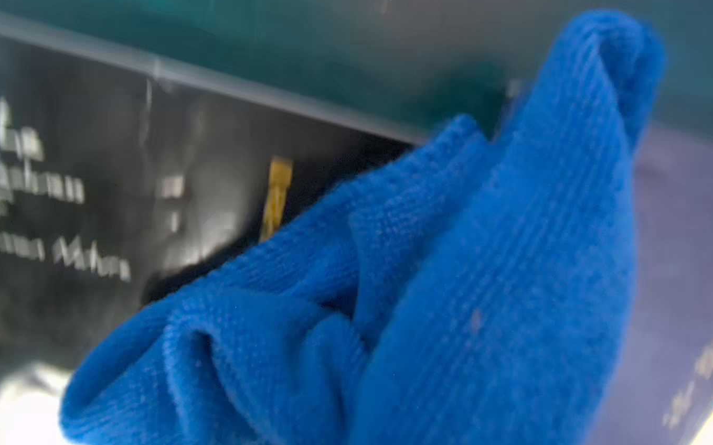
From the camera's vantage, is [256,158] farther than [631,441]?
No

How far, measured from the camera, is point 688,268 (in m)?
0.106

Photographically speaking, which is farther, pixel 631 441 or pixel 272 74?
pixel 631 441

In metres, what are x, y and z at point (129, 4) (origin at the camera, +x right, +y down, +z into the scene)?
(-0.057, -0.051, 0.084)

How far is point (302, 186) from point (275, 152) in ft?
0.036

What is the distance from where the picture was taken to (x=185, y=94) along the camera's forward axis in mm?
87

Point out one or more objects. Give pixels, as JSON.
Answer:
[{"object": "bunched blue cloth", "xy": [446, 302]}]

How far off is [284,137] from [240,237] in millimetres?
28

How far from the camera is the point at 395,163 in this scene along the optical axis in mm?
79

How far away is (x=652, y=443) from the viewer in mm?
122

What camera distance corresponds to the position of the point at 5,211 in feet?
0.295

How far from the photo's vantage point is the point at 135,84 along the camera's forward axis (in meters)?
0.085

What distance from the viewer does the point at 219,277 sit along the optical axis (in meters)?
0.081

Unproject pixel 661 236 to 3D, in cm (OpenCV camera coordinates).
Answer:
(8.7, 0.4, 10.4)

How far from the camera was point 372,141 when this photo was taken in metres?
0.095

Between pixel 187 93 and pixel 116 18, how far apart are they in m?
0.024

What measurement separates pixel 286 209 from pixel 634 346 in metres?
0.112
